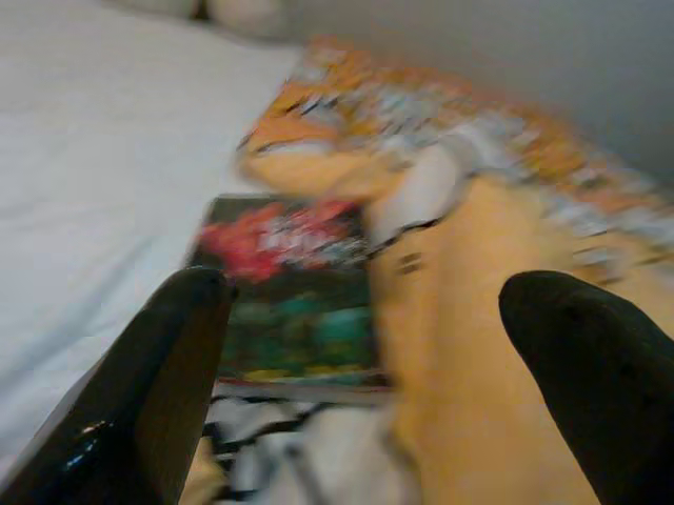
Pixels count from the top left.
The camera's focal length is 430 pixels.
Comparing pixel [411, 399] with pixel [634, 348], the nearer to the camera is pixel [634, 348].
Comparing pixel [106, 216] with pixel [257, 49], the nearer to the camera is pixel [106, 216].
Comparing pixel [643, 273] with pixel [603, 458], the nearer to the camera is pixel [603, 458].
Pixel [258, 190] appears at a camera distance of 0.438 meters.
A straight line from pixel [643, 273] to pixel [603, 458] would be 0.473 meters long.
A string stretched from pixel [258, 190] to pixel [634, 348] would measure 0.400 meters.
